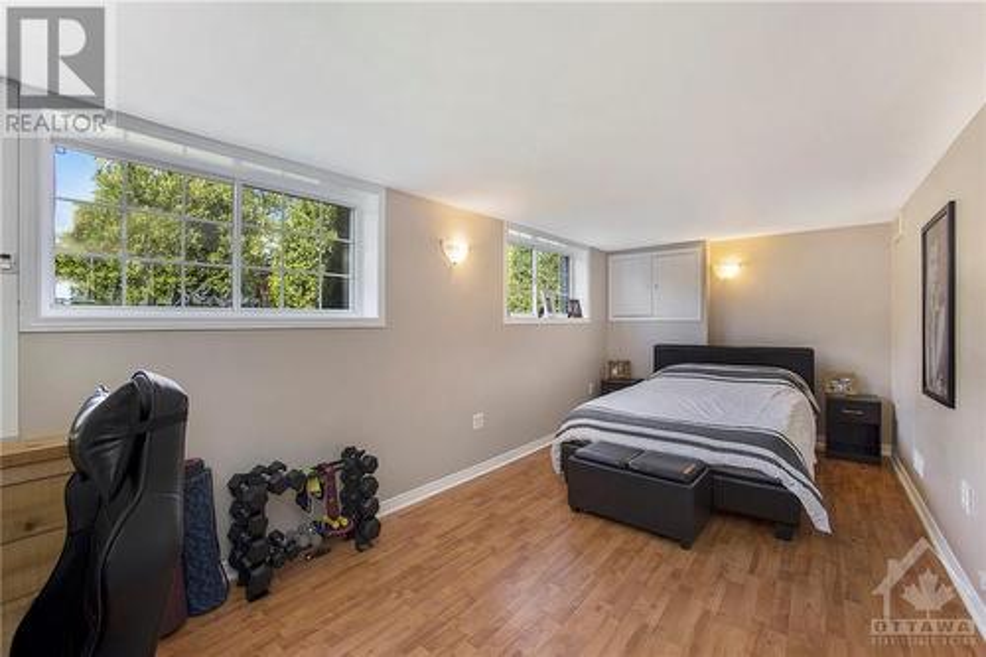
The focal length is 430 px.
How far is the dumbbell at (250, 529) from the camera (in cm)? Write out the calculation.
Edges: (227, 535), (268, 524)
True size ≈ 21.9 cm
Size in pixels = √((268 - 227)² + (535 - 524)²) = 42 px
Distance = focal length × true size / size in pixels = 430 × 21.9 / 42 = 224.2 cm
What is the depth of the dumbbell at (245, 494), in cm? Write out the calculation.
Edges: (228, 492), (267, 492)
True size ≈ 20.3 cm
Size in pixels = 267 - 228 = 39 px
Distance = focal length × true size / size in pixels = 430 × 20.3 / 39 = 223.8 cm
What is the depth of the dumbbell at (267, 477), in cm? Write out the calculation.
Edges: (250, 471), (288, 471)
True size ≈ 21.2 cm
Size in pixels = 288 - 250 = 38 px
Distance = focal length × true size / size in pixels = 430 × 21.2 / 38 = 239.9 cm
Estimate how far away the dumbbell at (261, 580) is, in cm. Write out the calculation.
Edges: (262, 564), (254, 601)
True size ≈ 19.1 cm
Size in pixels = √((262 - 254)² + (601 - 564)²) = 38 px
Distance = focal length × true size / size in pixels = 430 × 19.1 / 38 = 216.1 cm
